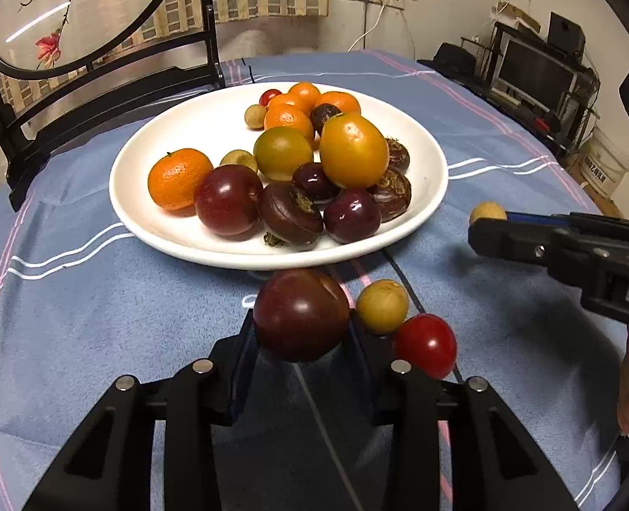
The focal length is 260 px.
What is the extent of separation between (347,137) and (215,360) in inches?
4.34

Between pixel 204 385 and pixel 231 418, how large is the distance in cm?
1.3

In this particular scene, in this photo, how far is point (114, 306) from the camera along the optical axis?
121 mm

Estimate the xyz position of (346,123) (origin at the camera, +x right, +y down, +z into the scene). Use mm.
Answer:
(16, -64, 117)

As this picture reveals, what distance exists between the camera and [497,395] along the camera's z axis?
5.9cm

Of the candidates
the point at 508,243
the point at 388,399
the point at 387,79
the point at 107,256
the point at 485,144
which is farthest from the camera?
the point at 387,79

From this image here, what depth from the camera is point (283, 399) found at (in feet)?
0.340

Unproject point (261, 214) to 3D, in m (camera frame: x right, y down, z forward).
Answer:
(-0.025, -0.020, 0.123)

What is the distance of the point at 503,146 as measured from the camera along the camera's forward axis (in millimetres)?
255

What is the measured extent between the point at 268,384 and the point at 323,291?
0.166 feet

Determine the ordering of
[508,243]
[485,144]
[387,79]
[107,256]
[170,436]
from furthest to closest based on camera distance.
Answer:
[387,79]
[485,144]
[107,256]
[508,243]
[170,436]

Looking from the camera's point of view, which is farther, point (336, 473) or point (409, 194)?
point (409, 194)

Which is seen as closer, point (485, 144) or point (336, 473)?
point (336, 473)

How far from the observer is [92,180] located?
0.195 m

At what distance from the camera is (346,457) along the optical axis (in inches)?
3.47

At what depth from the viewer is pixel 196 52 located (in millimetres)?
677

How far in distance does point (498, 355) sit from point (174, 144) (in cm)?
29.2

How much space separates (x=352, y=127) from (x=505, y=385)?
0.521 ft

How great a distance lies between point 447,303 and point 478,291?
2.6 centimetres

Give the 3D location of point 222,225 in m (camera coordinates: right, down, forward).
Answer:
(-0.046, -0.015, 0.127)

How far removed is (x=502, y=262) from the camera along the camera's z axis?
0.151 meters

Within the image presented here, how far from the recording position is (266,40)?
2.448 ft

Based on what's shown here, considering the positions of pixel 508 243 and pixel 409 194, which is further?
pixel 409 194
